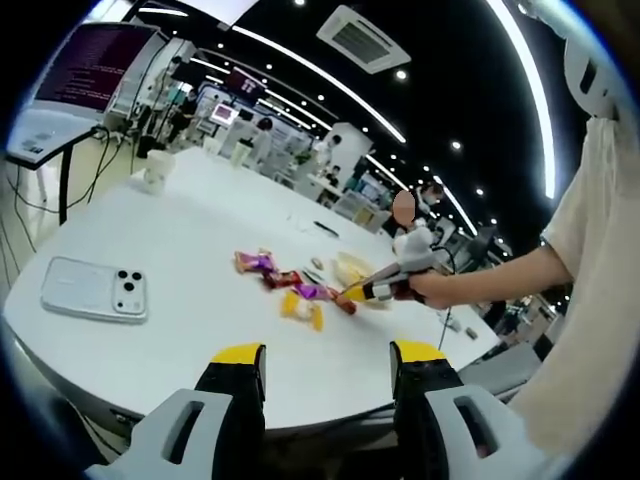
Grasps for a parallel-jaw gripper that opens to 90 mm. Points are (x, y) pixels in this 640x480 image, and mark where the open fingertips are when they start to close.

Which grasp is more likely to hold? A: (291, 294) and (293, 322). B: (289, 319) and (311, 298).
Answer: A

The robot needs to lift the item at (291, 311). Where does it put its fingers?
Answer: [[278, 299], [325, 320]]

